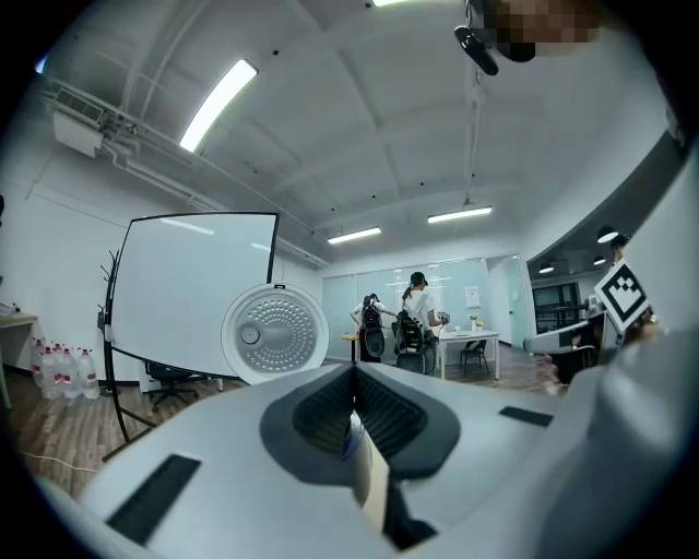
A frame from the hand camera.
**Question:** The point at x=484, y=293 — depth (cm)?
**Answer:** 307.7

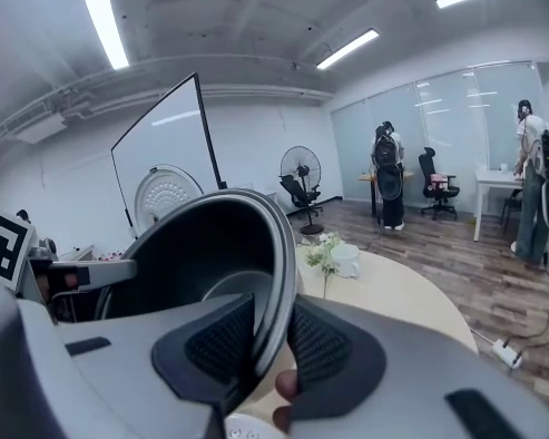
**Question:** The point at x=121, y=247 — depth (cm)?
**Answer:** 236.3

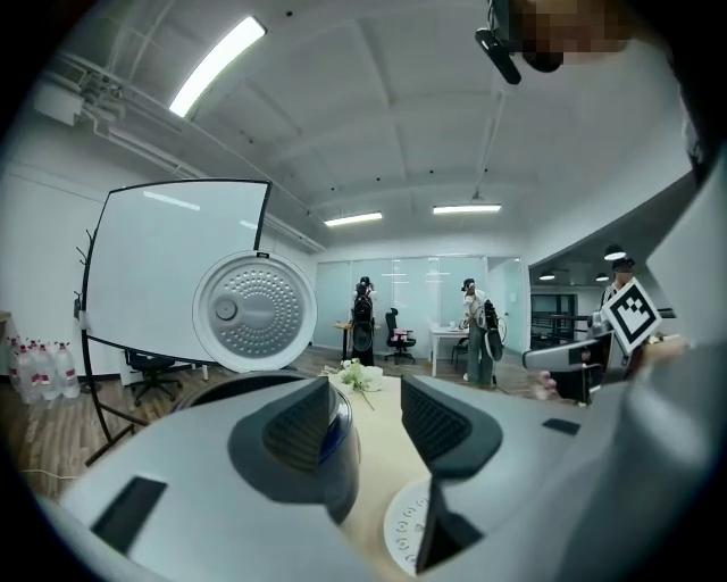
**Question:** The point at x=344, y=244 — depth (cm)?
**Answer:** 456.4

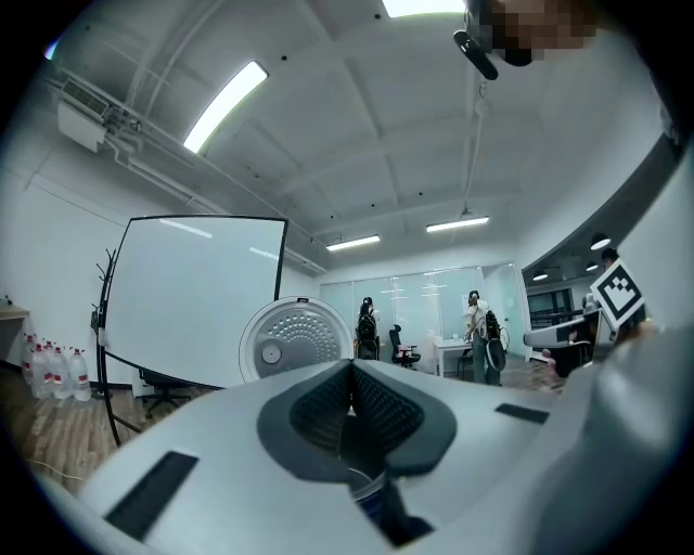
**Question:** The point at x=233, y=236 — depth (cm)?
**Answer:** 73.6

